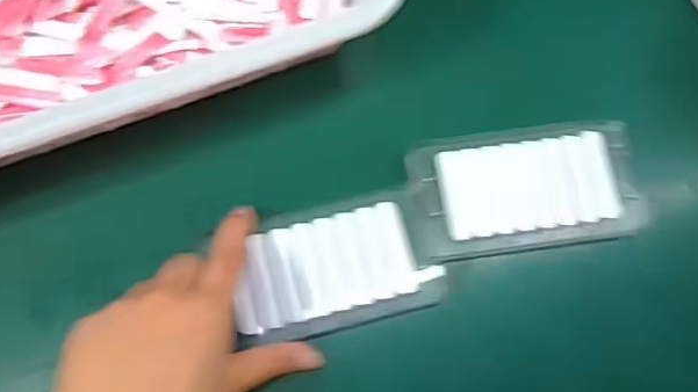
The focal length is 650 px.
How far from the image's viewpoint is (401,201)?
1.191 feet

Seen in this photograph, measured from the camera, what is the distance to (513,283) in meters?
0.36

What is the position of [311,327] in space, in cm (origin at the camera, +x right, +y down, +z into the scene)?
(-2.0, 6.9, 34.2)

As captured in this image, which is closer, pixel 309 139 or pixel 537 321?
pixel 537 321

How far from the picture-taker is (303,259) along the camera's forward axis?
1.150ft

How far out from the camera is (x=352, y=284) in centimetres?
34.8

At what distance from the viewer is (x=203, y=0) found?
37.4cm

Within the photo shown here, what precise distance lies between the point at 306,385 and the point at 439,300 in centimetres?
8.4

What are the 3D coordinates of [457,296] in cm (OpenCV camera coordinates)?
(5.9, 5.4, 35.2)

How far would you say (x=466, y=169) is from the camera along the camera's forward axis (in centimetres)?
36.6

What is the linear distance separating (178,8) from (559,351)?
0.944ft

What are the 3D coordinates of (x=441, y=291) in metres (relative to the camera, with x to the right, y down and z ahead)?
(0.050, 0.052, 0.351)

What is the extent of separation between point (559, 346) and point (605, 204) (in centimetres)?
8.3

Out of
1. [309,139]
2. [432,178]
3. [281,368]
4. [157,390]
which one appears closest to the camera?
[157,390]

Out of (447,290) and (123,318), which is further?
(447,290)

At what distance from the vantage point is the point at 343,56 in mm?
404

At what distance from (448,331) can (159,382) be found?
0.15m

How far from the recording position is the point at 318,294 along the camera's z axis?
1.136 feet

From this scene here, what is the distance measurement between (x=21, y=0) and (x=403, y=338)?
11.05 inches

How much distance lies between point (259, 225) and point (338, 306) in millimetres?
61

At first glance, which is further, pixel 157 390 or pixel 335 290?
pixel 335 290

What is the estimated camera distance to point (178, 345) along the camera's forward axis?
286mm

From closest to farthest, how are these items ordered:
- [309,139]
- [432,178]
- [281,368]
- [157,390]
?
1. [157,390]
2. [281,368]
3. [432,178]
4. [309,139]
